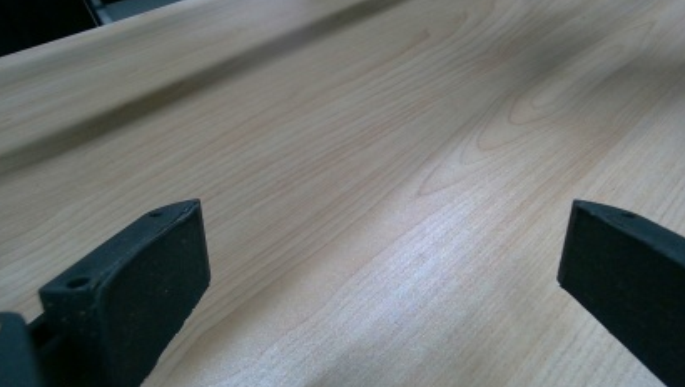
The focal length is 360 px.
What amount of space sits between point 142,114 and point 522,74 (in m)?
0.261

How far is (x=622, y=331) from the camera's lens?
71 mm

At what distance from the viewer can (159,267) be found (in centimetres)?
7.4

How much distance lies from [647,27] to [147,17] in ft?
1.607

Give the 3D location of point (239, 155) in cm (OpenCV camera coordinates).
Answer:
(-5.8, -2.1, 20.7)

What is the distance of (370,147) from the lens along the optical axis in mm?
198

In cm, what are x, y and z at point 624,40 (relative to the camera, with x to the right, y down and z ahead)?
(19.6, -10.7, 24.9)

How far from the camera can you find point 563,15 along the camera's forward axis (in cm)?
29.1

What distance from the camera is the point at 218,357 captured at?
0.125m

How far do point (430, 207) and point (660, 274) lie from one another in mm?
101

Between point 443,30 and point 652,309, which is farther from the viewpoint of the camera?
point 443,30

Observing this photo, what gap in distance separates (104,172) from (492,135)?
22.1 centimetres

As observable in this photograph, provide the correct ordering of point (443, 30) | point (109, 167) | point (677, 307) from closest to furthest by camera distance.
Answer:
point (677, 307)
point (109, 167)
point (443, 30)

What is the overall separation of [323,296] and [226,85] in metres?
0.200

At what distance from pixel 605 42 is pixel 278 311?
28.2 centimetres

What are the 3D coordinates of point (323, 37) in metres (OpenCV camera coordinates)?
(-0.017, -0.138, 0.320)

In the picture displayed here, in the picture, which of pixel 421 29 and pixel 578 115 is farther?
pixel 421 29

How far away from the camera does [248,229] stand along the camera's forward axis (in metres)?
0.166

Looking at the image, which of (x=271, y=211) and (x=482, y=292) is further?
(x=271, y=211)

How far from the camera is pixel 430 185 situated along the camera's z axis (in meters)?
0.171

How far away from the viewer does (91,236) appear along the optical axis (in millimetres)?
176

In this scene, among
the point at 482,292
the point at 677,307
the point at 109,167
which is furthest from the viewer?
the point at 109,167

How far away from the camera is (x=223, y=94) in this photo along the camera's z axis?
265mm
